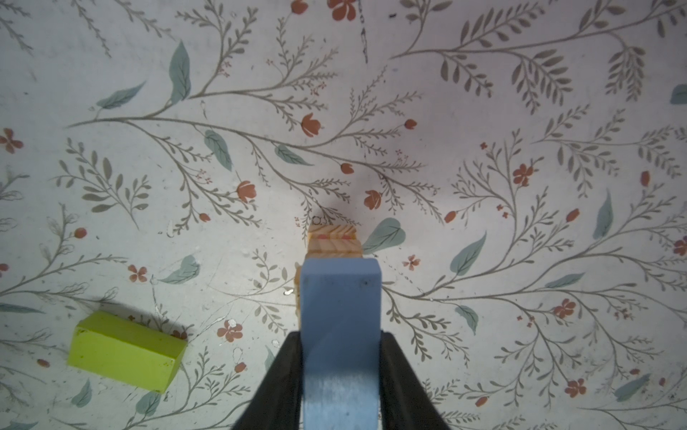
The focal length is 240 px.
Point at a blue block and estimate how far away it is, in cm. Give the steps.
Location: (340, 282)
Opposite edges: (301, 344), (379, 344)
Apparent span = 379 - 301 = 78 px
True span ≈ 2.7 cm
Distance = focal length × true span / apparent span = 240 × 2.7 / 78 = 8.3 cm
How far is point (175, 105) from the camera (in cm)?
13.2
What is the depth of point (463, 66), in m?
0.14
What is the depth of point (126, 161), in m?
0.14
